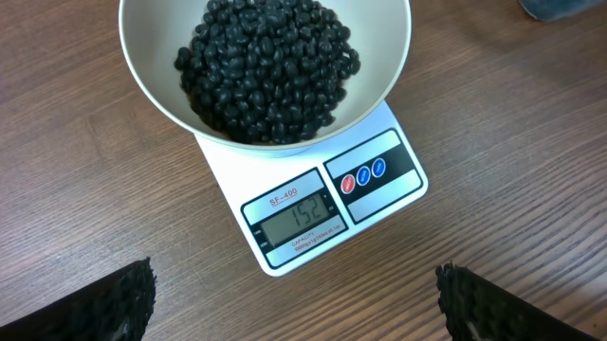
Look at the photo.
pre-approach gripper alignment for the white bowl at <158, 22>: Left: 96 mm / up: 72 mm
fingertips to the white bowl at <158, 22> along approach axis: 154 mm
sideways alignment to the white scale at <308, 197>: Right: 3 mm
the white scale at <308, 197> z distance from camera: 243 mm
